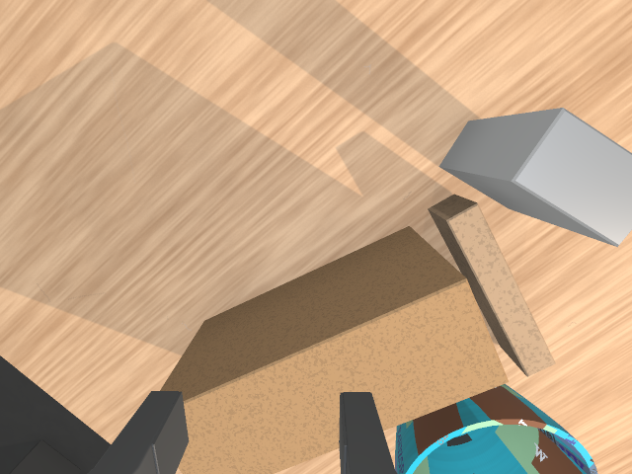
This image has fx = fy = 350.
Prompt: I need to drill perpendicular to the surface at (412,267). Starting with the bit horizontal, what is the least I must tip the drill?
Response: approximately 0°

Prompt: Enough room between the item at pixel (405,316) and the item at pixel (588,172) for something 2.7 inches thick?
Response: no

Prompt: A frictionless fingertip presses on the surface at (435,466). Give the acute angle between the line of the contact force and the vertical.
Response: approximately 74°

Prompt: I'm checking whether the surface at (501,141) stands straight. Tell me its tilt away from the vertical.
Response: approximately 0°

